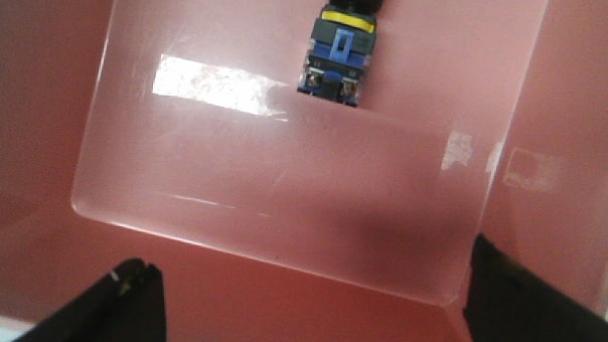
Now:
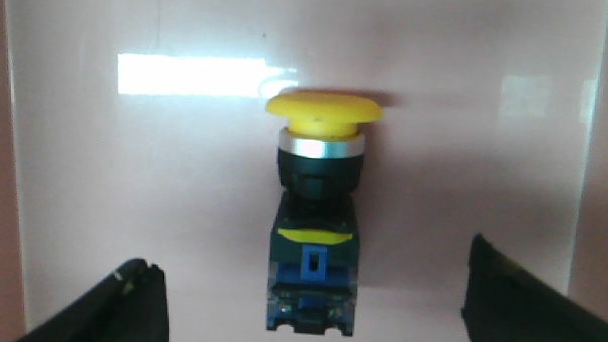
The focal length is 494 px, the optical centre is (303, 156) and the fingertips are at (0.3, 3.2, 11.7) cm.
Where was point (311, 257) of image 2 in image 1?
[341, 39]
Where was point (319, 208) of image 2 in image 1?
[354, 7]
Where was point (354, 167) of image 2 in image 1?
out of view
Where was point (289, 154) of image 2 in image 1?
out of view
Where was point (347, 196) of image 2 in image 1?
[373, 13]
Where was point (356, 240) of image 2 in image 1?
[374, 37]
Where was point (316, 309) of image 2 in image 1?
[333, 85]
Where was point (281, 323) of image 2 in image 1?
[307, 92]
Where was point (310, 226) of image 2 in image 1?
[346, 13]
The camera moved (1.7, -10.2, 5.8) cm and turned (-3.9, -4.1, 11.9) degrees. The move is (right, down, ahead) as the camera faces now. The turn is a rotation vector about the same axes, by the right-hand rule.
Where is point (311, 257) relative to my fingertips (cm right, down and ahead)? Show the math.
In image 1: (341, 39)
Lens distortion: small
Corrected for the turn = (341, 39) rotated by (3.9, 4.1, -11.9) degrees = (348, -7)
Disparity in y = -7 - 257 = -264 px
Pixels from centre = -7 - 156 = -163 px
Depth = (focal length * move down - pixels from centre * move ahead) / disparity = (494 * (-10.2) - (-163) * 5.8) / (-264) = (-5038.8 - (-945.4)) / (-264) = -4093.4 / (-264) = 15.5 cm
Right of the camera = (x - centre x) * depth / focal length = (311 - 303) * 15.5 / 494 = 0.3 cm
Down from the camera = (y - centre y) * depth / focal length = (257 - 156) * 15.5 / 494 = 3.2 cm
Offset = (right, down, depth) - fingertips = (0.3, 3.2, 15.5) - (0.3, 3.2, 11.7) = (0.0, 0.0, 3.8) cm
If I closed now, would that point be between the fingertips? no
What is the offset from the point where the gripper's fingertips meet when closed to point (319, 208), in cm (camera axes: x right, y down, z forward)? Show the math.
In image 1: (354, 7)
Lens distortion: small
Corrected for the turn = (354, 7) rotated by (3.9, 4.1, -11.9) degrees = (355, -43)
Disparity in y = -43 - 208 = -251 px
Pixels from centre = -43 - 156 = -199 px
Depth = (focal length * move down - pixels from centre * move ahead) / disparity = (494 * (-10.2) - (-199) * 5.8) / (-251) = (-5038.8 - (-1154.2)) / (-251) = -3884.6 / (-251) = 15.5 cm
Right of the camera = (x - centre x) * depth / focal length = (319 - 303) * 15.5 / 494 = 0.5 cm
Down from the camera = (y - centre y) * depth / focal length = (208 - 156) * 15.5 / 494 = 1.6 cm
Offset = (right, down, depth) - fingertips = (0.5, 1.6, 15.5) - (0.3, 3.2, 11.7) = (0.2, -1.6, 3.8) cm
If I closed now, would that point be between the fingertips? no
